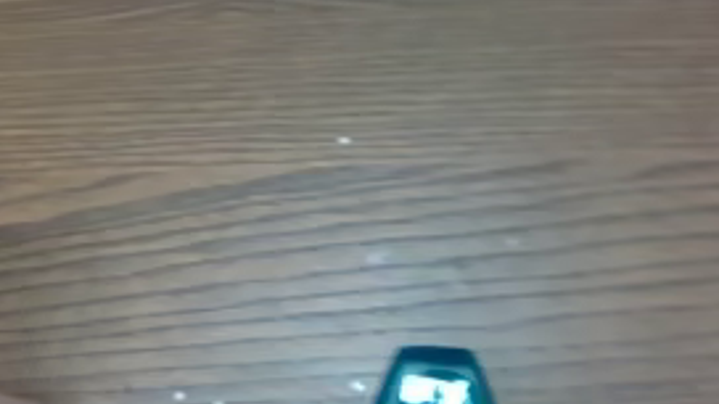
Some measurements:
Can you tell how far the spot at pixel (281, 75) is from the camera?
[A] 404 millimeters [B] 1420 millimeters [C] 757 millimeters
A
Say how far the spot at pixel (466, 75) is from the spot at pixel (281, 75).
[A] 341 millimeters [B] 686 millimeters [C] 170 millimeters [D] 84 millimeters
D
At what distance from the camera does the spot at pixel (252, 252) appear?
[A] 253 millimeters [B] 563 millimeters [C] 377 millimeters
C
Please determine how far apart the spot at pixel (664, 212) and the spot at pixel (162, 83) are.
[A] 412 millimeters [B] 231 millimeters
B
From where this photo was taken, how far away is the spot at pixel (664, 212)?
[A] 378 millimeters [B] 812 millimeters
A
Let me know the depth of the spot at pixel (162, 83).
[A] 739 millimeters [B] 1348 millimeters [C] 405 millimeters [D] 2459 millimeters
C
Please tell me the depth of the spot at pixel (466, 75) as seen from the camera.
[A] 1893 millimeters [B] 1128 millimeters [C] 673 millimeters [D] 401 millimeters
D
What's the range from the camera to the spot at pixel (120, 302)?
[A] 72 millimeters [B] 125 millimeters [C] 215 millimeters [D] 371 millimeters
D
